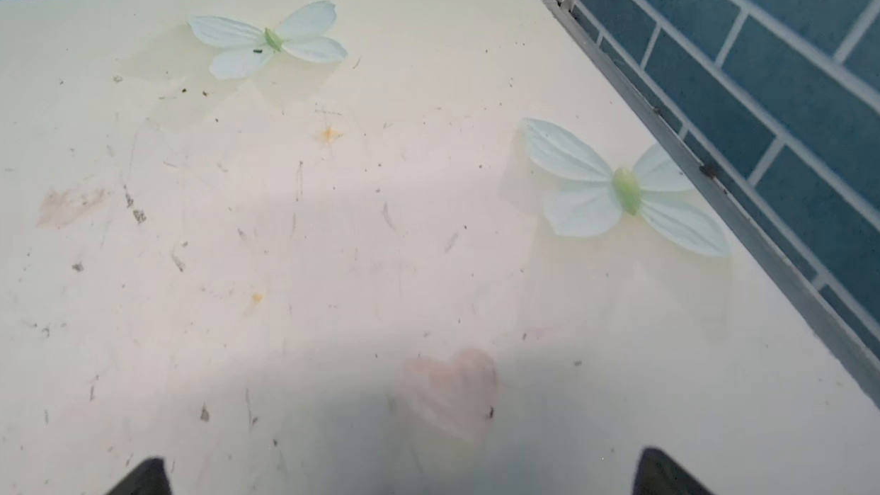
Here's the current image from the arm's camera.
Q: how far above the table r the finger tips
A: Approximately 71 millimetres.
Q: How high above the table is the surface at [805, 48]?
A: Approximately 47 millimetres.
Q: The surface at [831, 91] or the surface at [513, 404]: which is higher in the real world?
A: The surface at [831, 91].
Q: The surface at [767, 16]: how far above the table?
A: Approximately 49 millimetres.
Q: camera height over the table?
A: Approximately 174 millimetres.
